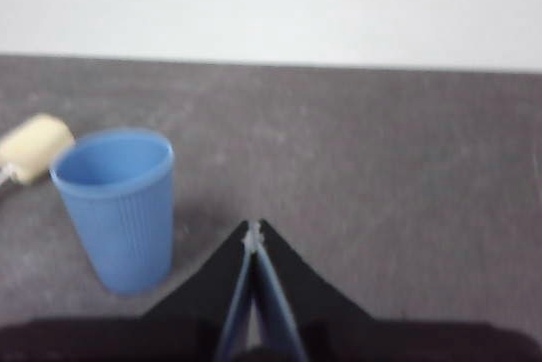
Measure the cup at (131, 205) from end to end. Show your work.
Physical size ≈ 12.2 cm
Edge pixels: (98, 133), (164, 276)
Apparent size = √((164 - 98)² + (276 - 133)²) = 157 px
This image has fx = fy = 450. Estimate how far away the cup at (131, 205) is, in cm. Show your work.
Depth = focal length × physical size / apparent size = 450 × 12.2 / 157 = 35.0 cm
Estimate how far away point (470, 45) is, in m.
0.71
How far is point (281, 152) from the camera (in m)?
0.53
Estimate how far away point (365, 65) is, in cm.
76.5
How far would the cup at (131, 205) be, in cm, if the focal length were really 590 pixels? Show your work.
Depth = focal length × physical size / apparent size = 590 × 12.2 / 157 = 45.8 cm
